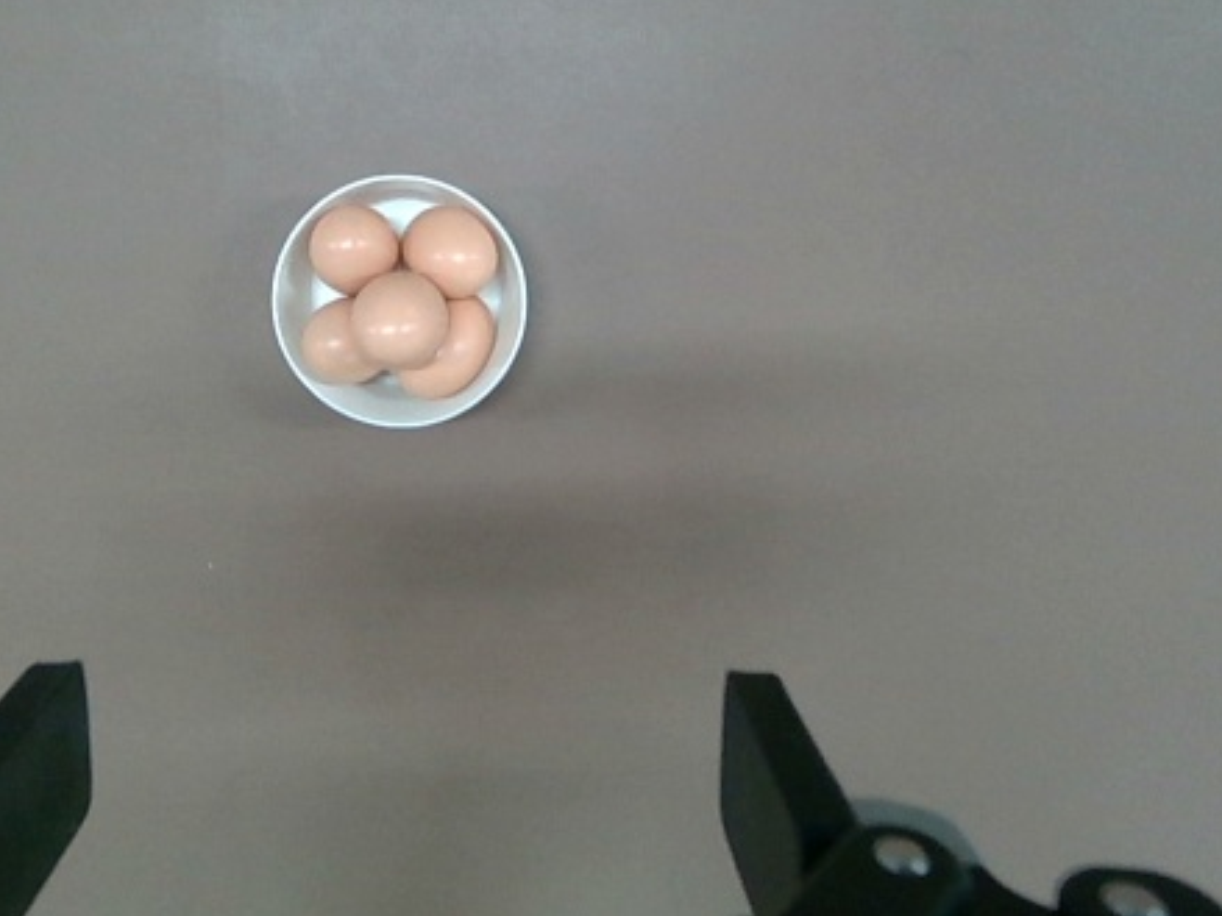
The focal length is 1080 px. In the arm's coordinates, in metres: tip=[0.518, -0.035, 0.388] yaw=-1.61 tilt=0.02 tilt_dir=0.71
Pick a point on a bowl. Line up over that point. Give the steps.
Bowl: pixel (399, 413)
Spot straight below the gripper: (466, 355)
Offset right in the image ≈ -0.033 m
Offset up in the image ≈ -0.029 m
Image right, in the arm's axes = (cos(yaw), sin(yaw)) = (cos(-1.61), sin(-1.61)) = (-0.039, -0.999)
Image up, in the arm's axes = (-sin(yaw), cos(yaw)) = (0.999, -0.039)
Move = offset right × image right + offset up × image up = -0.033 × (-0.039, -0.999) + (-0.029) × (0.999, -0.039) = (-0.028, 0.034) m
Goal = tip + move = (0.518, -0.035) + (-0.028, 0.034) = (0.490, -0.001) m
Length of the move = √((-0.028)² + 0.034²) = 0.044 m
Lined up to begin with (within 0.02 m)? 0.044 ≥ 0.02, so no
